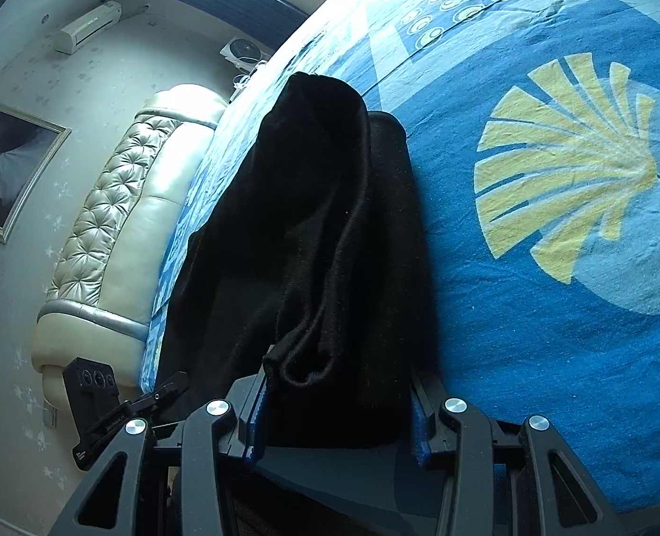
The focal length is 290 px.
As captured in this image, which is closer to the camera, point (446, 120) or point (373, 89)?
point (446, 120)

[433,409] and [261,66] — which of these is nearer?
[433,409]

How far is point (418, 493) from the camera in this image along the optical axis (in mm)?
80

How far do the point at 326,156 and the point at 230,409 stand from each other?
4.48 inches

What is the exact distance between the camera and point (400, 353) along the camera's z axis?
98 mm

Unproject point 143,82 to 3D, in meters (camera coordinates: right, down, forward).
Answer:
(-1.476, -1.486, 1.556)

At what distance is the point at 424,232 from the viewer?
0.424 ft

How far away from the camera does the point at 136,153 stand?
4.105 ft

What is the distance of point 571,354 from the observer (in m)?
0.065

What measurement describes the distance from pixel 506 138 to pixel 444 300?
0.080 m

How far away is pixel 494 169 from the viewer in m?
0.105

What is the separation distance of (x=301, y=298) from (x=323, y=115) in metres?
0.086

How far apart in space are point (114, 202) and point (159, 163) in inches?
12.93

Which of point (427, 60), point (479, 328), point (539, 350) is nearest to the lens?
point (539, 350)

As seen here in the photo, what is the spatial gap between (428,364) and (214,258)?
0.157 m

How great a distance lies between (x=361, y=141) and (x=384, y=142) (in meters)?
0.023

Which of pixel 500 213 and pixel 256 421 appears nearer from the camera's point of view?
pixel 256 421

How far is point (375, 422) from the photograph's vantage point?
0.104 metres

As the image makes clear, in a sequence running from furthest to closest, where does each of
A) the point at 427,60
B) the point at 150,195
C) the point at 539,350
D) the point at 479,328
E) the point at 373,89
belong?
1. the point at 150,195
2. the point at 373,89
3. the point at 427,60
4. the point at 479,328
5. the point at 539,350

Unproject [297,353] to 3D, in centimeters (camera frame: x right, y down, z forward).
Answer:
(-1.2, 3.2, 10.5)

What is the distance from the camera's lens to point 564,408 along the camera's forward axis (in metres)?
0.060

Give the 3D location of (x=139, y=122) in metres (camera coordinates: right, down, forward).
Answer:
(-1.174, -0.912, 1.319)

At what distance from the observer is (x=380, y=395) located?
0.305ft
